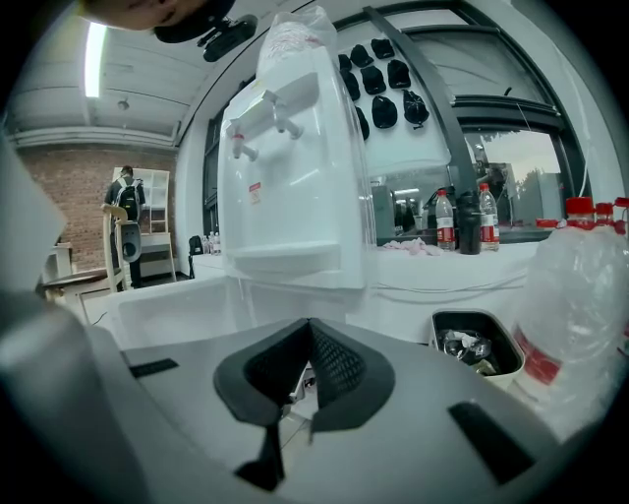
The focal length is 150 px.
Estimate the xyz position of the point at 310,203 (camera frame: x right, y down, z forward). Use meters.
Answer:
(-0.006, -0.069, 0.223)

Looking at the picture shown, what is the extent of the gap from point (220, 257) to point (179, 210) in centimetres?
174.7

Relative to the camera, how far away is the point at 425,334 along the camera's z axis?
37.5 cm

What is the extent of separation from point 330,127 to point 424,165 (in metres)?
0.73

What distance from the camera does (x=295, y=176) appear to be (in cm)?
23.3

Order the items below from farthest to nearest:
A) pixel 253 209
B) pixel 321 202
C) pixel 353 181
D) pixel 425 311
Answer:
1. pixel 425 311
2. pixel 253 209
3. pixel 321 202
4. pixel 353 181

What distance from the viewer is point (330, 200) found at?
0.21 metres

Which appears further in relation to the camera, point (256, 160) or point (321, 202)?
point (256, 160)

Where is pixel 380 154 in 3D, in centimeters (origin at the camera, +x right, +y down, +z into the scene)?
(37.2, -52.3, 70.3)

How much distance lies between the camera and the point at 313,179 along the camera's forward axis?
217mm

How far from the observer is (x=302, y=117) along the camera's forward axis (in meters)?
0.21

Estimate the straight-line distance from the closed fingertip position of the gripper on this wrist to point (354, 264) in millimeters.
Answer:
93

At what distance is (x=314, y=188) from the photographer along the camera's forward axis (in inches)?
8.52

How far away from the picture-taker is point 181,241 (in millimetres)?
1851

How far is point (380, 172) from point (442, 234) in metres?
0.47

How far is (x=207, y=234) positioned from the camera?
186.9 cm

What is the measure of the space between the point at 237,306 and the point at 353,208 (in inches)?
13.57

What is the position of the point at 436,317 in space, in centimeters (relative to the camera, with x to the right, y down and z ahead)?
(36.1, 20.3, 33.8)

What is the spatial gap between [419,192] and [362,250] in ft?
2.57

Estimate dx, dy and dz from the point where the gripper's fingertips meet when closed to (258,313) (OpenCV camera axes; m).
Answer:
(-0.129, 0.109, 0.233)

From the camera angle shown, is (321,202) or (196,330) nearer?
(321,202)

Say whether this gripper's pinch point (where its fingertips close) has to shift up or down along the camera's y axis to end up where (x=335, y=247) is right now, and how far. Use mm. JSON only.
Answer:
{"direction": "up", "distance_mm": 54}

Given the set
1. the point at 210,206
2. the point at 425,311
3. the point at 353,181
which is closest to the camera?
the point at 353,181

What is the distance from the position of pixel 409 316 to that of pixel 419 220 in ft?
1.82

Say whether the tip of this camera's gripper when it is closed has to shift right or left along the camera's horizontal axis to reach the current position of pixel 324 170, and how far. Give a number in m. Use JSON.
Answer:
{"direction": "right", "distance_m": 0.023}

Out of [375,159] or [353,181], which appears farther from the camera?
[375,159]

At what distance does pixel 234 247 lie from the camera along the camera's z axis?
0.983 feet
